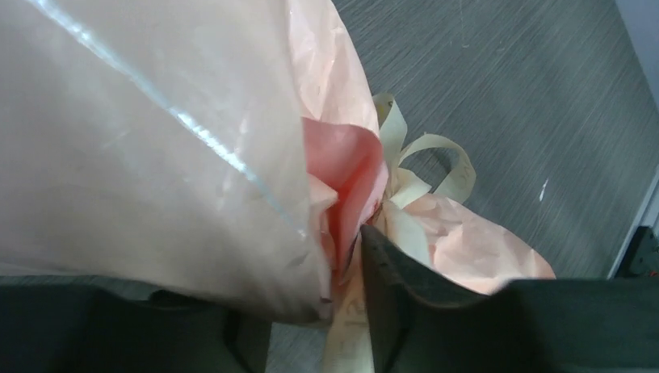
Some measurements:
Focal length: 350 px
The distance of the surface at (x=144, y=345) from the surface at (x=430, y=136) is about 0.254 m.
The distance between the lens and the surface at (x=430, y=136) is 0.272 m.
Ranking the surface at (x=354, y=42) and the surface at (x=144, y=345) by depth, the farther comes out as the surface at (x=354, y=42).
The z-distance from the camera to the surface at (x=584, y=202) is 0.392 m.
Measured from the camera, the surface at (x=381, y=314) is 0.106 m away.
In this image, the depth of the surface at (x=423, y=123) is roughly 0.281 m.
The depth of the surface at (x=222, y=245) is 0.100 m.
